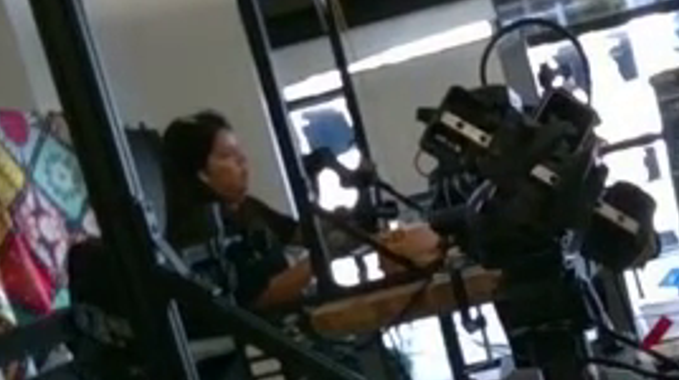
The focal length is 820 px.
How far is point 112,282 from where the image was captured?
0.806 m

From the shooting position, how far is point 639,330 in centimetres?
78.9

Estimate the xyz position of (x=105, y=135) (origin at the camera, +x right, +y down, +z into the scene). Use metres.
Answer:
(-0.195, -0.044, 0.774)

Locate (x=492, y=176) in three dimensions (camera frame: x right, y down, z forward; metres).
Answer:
(0.111, -0.010, 0.593)

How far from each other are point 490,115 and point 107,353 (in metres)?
0.461

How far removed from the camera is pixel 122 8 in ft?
13.148

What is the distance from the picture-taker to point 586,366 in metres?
0.721

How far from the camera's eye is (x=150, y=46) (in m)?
3.980

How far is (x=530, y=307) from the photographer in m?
0.721

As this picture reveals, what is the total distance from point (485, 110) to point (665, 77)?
0.454 ft

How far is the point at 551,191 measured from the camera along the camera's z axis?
59.0 cm

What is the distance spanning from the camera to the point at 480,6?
4030 millimetres

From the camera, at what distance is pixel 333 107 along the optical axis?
2.879 metres

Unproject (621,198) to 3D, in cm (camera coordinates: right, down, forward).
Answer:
(21.4, 0.5, 60.8)
